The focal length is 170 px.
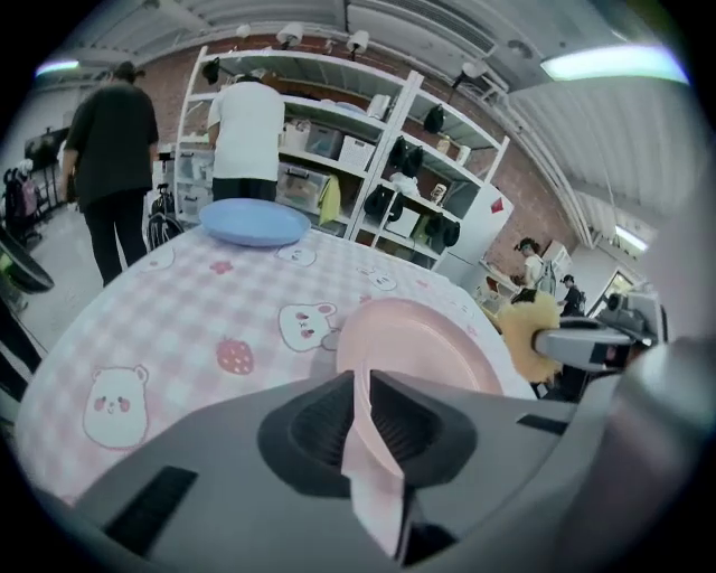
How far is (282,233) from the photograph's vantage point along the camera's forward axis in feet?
1.208

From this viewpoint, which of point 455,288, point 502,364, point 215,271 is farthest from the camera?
point 455,288

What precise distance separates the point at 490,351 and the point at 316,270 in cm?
41.3

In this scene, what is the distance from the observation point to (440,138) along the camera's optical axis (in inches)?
55.92

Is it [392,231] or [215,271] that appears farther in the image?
[392,231]

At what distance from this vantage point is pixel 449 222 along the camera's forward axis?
144.1 centimetres

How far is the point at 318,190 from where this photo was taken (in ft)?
4.029

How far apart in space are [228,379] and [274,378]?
42 mm

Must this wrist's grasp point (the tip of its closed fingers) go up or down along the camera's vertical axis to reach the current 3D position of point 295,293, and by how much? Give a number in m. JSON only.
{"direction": "up", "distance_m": 0.042}

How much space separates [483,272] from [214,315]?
8.603 ft

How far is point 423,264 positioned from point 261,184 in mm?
1775

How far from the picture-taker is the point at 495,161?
1.063 metres

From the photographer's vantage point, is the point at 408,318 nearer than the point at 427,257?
Yes

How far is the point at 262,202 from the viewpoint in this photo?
0.405 meters

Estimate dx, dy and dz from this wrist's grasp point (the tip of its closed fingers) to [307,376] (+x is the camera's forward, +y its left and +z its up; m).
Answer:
(0.042, 0.057, -0.036)

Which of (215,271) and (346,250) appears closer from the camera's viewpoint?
(215,271)

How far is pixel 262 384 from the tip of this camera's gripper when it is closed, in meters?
0.102

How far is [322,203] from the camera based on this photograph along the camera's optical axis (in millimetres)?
1353

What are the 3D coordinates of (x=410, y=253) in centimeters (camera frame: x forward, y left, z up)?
(209.9, -69.3, 42.4)

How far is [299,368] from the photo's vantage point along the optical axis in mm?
155

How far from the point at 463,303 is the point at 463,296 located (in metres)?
0.065

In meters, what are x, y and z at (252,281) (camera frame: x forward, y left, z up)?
(0.222, 0.150, 0.007)

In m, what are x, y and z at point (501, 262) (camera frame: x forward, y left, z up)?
(2.362, -2.501, 0.410)

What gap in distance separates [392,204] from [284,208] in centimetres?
108.1

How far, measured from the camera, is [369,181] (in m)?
1.258

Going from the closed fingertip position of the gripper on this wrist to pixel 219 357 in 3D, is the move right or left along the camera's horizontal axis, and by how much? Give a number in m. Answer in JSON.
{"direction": "left", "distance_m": 0.138}

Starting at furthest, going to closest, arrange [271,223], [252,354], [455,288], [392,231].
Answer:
[392,231] > [455,288] > [271,223] > [252,354]
